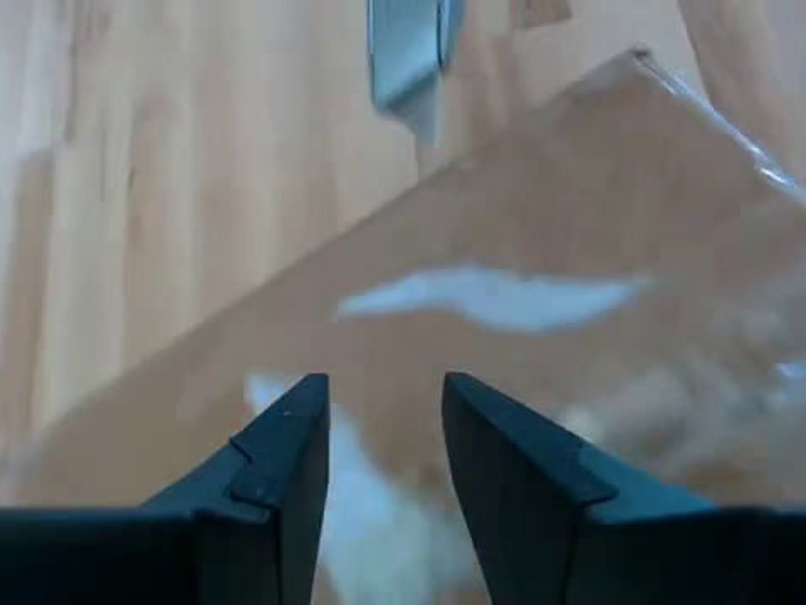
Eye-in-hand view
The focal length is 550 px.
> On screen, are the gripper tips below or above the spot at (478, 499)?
above
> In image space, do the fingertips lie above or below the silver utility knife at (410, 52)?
below
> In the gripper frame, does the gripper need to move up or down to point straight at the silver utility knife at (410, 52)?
up
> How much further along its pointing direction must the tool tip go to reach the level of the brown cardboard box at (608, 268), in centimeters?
13.3 centimeters
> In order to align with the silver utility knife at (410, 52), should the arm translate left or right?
right
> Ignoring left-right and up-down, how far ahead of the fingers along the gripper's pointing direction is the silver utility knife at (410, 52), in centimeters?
23.1 centimeters
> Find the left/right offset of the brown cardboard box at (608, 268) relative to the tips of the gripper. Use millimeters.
106 millimeters to the right
